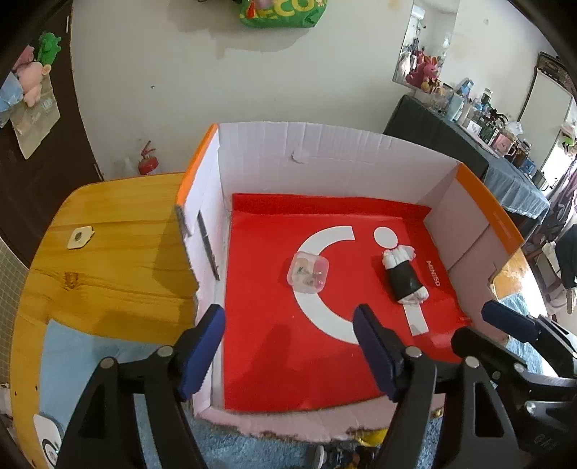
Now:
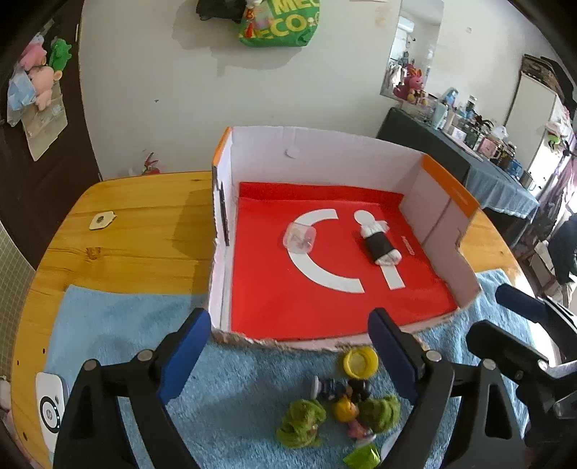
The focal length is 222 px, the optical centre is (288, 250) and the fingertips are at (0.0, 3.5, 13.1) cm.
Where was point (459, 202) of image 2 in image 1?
[500, 232]
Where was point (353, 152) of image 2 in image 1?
[375, 156]
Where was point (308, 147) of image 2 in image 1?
[320, 149]
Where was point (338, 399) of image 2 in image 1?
[343, 467]
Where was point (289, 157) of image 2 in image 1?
[295, 161]
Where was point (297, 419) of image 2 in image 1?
out of view
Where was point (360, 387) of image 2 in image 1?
[369, 457]
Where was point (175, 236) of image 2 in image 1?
[158, 264]
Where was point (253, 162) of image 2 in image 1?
[249, 169]
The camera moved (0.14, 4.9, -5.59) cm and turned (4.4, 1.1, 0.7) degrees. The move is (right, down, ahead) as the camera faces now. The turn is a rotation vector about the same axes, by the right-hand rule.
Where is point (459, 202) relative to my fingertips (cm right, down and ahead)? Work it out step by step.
Same point in image 1: (500, 232)
Lens distortion: too large to triangulate
Depth: about 20.7 cm
Right of the camera: about 20.8 cm
Down from the camera: about -5.8 cm
Offset = (right, down, depth) - fingertips = (20.8, -5.8, 20.7) - (0.0, 3.5, 13.1) = (20.8, -9.3, 7.6) cm
Between the fingers? no
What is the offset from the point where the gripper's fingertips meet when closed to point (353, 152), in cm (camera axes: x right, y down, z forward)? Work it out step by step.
Same point in image 1: (375, 156)
Lens distortion: too large to triangulate
Depth: about 26.8 cm
Right of the camera: about 8.7 cm
Down from the camera: about -13.2 cm
Offset = (right, down, depth) - fingertips = (8.7, -13.2, 26.8) - (0.0, 3.5, 13.1) = (8.7, -16.7, 13.7) cm
Between the fingers? no
